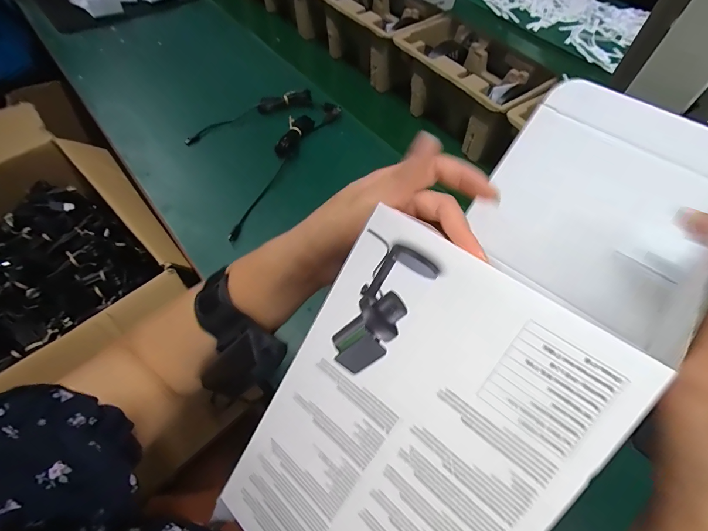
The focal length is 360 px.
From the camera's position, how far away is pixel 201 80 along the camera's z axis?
1.03m

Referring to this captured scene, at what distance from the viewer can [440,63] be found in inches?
20.96

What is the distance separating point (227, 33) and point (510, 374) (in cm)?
115.2

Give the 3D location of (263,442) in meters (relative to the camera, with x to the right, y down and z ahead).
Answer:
(-0.059, 0.115, 0.234)

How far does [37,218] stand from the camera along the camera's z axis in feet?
1.81

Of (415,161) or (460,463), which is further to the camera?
(415,161)

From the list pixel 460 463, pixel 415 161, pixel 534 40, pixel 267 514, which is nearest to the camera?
pixel 460 463

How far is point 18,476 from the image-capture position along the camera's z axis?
176 mm

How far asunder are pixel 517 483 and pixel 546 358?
2.33 inches

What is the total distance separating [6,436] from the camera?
0.18m

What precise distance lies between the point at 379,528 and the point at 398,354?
0.312ft

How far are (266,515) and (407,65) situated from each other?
61.0cm

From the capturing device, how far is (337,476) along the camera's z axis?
210 mm

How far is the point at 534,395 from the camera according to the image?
16.5cm

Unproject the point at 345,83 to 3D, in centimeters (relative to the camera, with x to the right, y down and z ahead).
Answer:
(-1.8, -38.3, 76.2)

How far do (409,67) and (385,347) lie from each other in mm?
530

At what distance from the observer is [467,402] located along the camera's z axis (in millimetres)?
178

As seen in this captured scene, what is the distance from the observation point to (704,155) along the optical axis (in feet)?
0.75

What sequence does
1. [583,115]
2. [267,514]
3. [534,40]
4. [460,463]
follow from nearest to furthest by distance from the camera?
[460,463]
[267,514]
[583,115]
[534,40]

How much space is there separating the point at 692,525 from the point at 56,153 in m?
0.76

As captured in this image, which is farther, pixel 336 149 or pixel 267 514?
pixel 336 149

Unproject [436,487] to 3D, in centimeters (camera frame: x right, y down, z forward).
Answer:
(4.2, 11.2, 18.3)

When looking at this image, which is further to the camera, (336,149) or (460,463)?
(336,149)
